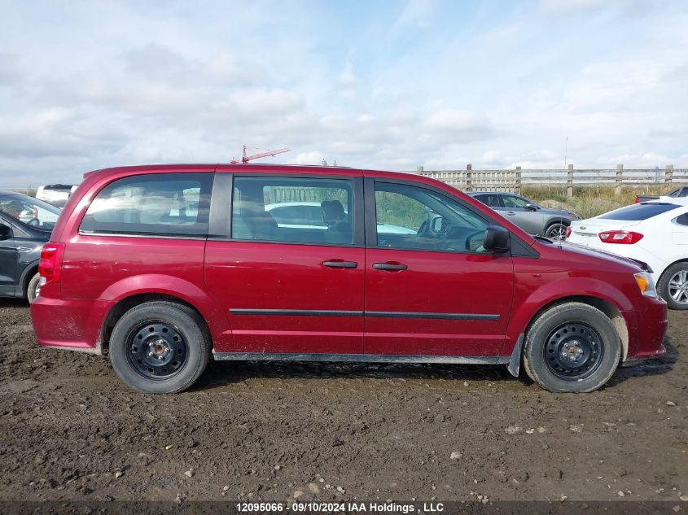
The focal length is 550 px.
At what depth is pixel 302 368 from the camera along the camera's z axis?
16.4 feet

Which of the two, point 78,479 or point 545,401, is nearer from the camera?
point 78,479

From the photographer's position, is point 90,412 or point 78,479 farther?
point 90,412

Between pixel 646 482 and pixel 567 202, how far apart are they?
2190 centimetres

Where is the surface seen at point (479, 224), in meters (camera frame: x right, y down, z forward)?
(1.08, -0.27, 4.41)

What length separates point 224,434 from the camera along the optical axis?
12.1 feet

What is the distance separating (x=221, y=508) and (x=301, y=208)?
2.28 meters

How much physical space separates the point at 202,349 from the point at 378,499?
6.41 feet

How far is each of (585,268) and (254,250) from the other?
102 inches

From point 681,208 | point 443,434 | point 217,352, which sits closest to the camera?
point 443,434

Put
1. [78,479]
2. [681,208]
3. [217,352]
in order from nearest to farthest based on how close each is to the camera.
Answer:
1. [78,479]
2. [217,352]
3. [681,208]

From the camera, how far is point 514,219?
1520 cm

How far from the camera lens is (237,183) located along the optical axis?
4375 mm

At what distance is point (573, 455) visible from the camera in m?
3.46

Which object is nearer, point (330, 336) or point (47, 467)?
point (47, 467)

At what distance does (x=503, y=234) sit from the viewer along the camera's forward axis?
414 cm

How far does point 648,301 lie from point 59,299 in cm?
465

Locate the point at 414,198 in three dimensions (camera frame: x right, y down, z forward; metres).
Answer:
(0.57, -0.48, 4.50)

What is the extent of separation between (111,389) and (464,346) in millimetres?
2834

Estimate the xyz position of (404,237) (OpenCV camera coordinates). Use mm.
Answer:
(472, -153, 4344)

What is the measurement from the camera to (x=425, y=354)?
4.38m

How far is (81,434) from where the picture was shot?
143 inches

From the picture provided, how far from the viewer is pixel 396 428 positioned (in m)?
3.79
